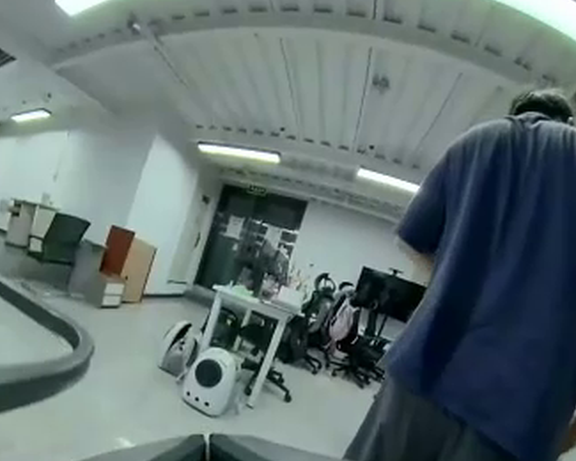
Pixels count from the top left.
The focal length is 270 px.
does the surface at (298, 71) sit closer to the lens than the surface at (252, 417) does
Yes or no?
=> no
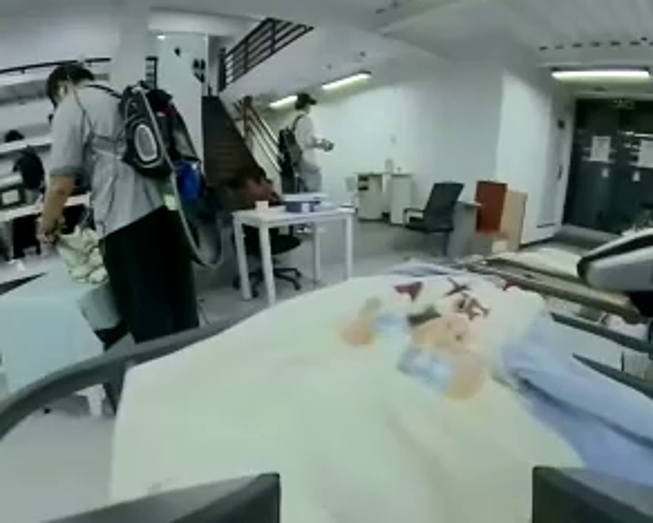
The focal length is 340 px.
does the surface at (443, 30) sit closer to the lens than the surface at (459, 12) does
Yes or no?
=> no
